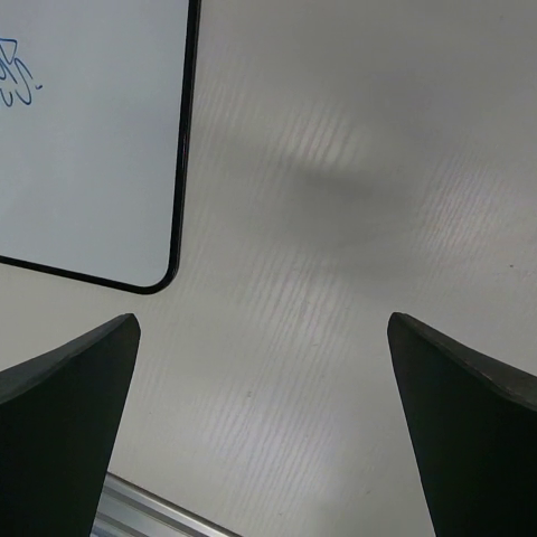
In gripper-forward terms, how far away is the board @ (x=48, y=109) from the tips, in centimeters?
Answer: 17.5
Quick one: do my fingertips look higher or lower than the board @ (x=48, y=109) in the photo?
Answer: lower
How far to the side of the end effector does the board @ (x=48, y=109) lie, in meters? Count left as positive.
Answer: 0.137
